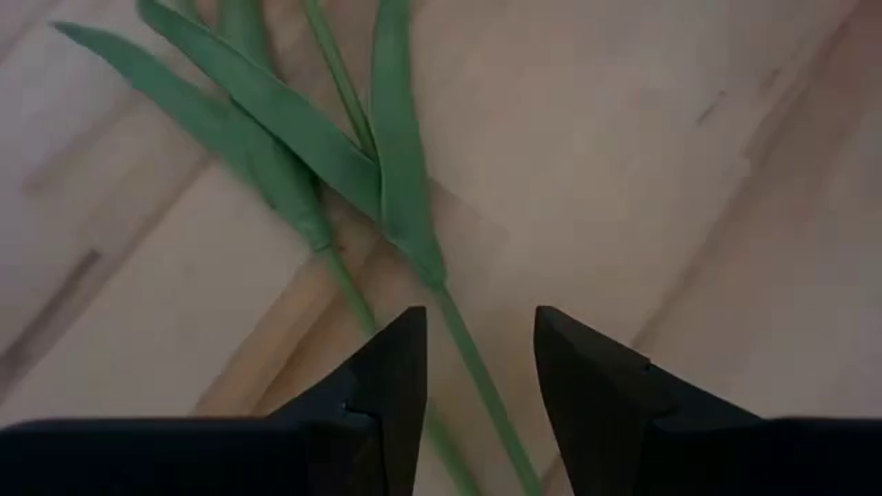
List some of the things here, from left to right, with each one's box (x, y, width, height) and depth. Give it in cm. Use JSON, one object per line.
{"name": "green artificial flower stem", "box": [303, 0, 75, 160], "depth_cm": 14.2}
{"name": "green artificial flower stem", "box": [318, 247, 60, 91], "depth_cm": 13.4}
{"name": "green artificial flower stem", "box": [424, 398, 57, 98], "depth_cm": 13.0}

